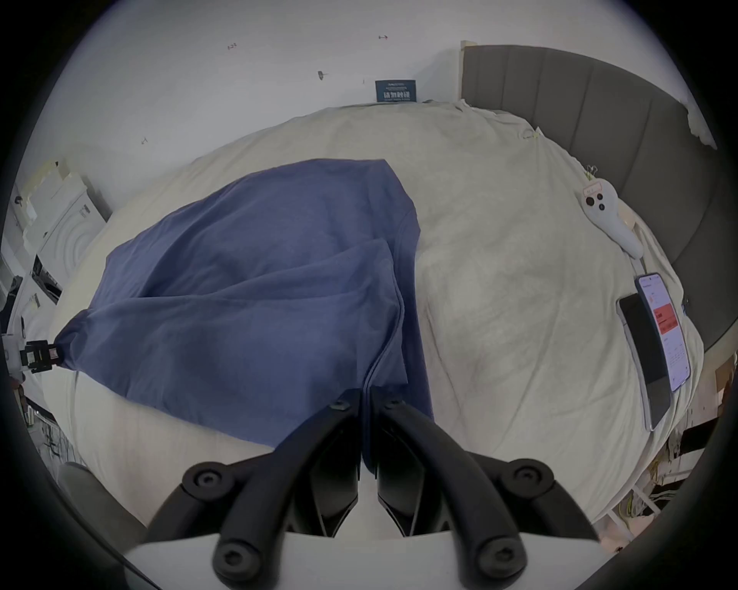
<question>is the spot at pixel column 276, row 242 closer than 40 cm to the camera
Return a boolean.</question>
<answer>True</answer>
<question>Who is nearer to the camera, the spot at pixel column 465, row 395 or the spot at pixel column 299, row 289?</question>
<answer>spot at pixel column 465, row 395</answer>
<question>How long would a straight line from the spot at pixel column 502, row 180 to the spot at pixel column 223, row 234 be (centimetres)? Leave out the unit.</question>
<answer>36</answer>
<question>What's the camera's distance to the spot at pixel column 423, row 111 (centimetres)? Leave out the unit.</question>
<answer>47</answer>
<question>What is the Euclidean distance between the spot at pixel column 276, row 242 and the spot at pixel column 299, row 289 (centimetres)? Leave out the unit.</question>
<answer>6</answer>
